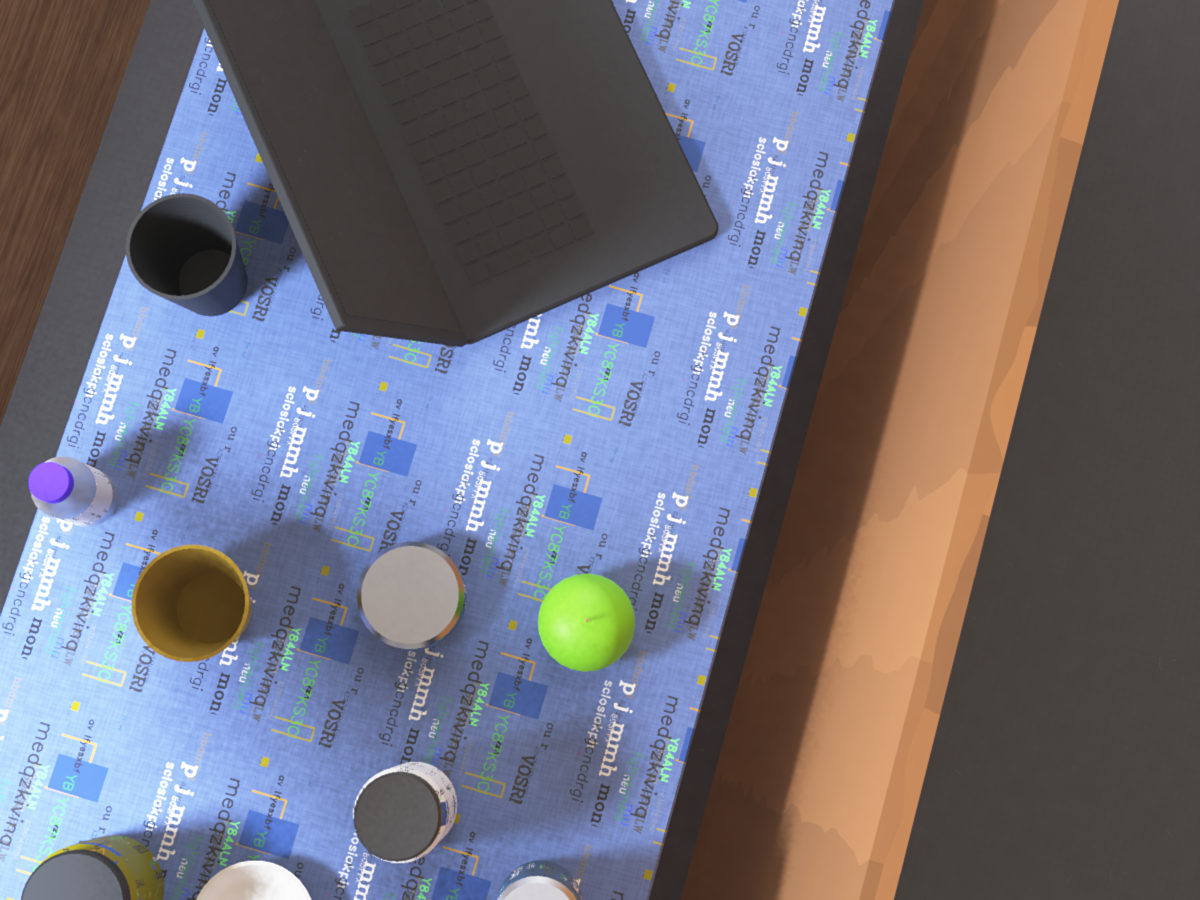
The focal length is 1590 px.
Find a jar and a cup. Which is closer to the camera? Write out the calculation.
Jar: pixel (404, 811), depth ≈ 113.8 cm
Cup: pixel (187, 254), depth ≈ 131.8 cm
Comparison: 113.8 < 131.8
Closer to the camera: jar
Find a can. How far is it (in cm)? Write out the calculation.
Pixel: (411, 596)
Opposite edges: (357, 596), (465, 596)
Size in the image = 465 - 357 = 108 px
Physical size ≈ 8.5 cm
Depth = focal length * physical size / size in the image = 1590 * 8.5 / 108 = 125.1 cm
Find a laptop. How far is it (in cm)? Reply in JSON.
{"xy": [458, 155], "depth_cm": 133.3}
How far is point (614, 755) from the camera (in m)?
1.27
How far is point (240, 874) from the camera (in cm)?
124.0
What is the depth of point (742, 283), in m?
1.33
